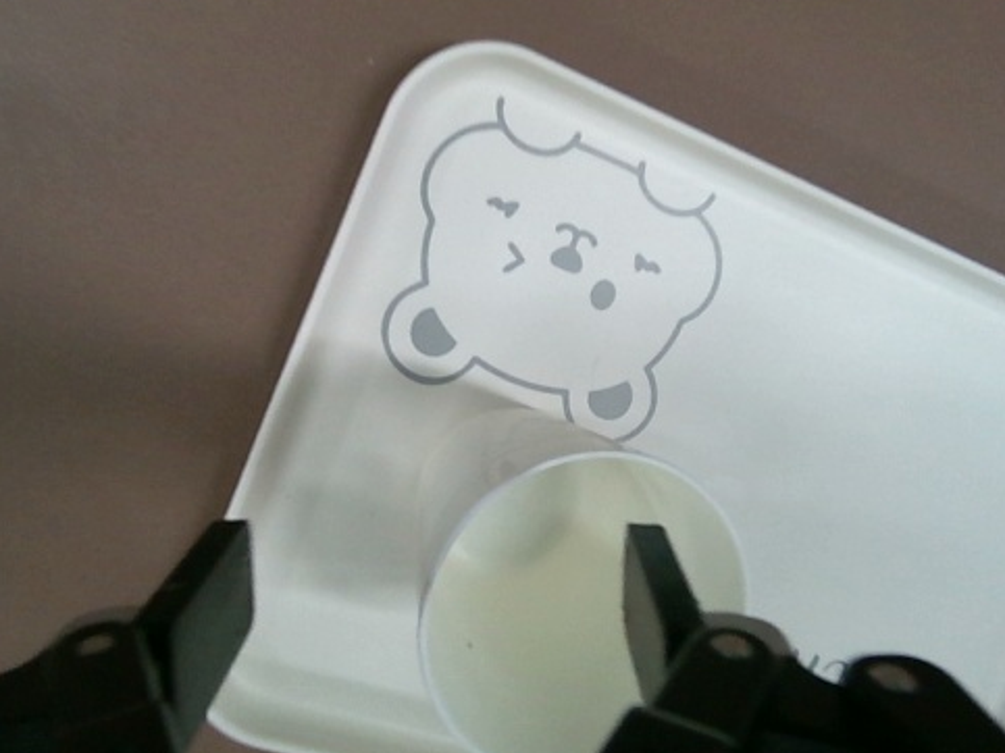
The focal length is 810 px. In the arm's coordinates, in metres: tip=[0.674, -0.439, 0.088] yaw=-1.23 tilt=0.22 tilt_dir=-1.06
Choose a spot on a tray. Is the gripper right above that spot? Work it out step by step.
Tray: pixel (912, 433)
Where the gripper would land: (428, 560)
Error right in the picture ≈ 0.180 m
Error up in the picture ≈ -0.001 m
Picture right, in the arm's axes = (cos(yaw), sin(yaw)) = (cos(-1.23), sin(-1.23)) = (0.334, -0.942)
Picture up, in the arm's axes = (-sin(yaw), cos(yaw)) = (0.942, 0.334)
Move = error right × picture right + error up × picture up = 0.180 × (0.334, -0.942) + (-0.001) × (0.942, 0.334) = (0.059, -0.170) m
Goal = tip + move = (0.674, -0.439) + (0.059, -0.170) = (0.733, -0.609) m
Length of the move = √(0.059² + (-0.170)²) = 0.180 m
Lined up (within 0.02 m)? 0.180 ≥ 0.02, so no
